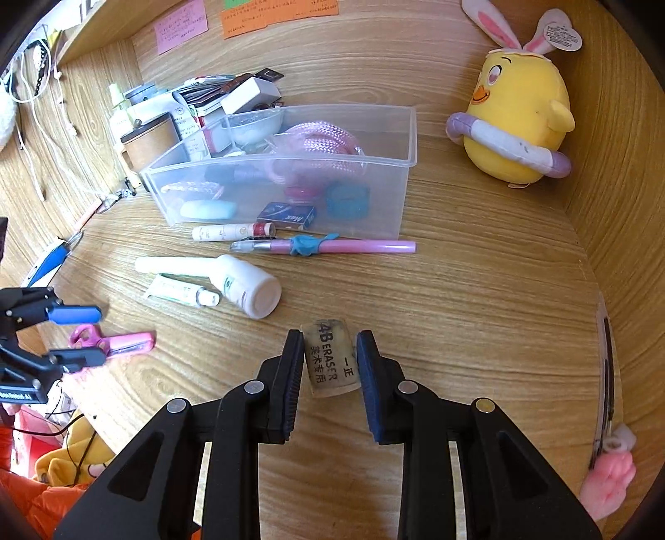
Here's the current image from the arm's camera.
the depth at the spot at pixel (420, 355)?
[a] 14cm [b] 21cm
a
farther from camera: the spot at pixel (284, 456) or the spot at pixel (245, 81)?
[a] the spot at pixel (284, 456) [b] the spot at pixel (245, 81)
b
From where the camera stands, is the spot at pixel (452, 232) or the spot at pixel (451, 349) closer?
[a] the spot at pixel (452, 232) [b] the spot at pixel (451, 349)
b
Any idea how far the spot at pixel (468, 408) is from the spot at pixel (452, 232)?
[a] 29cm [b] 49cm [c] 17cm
c
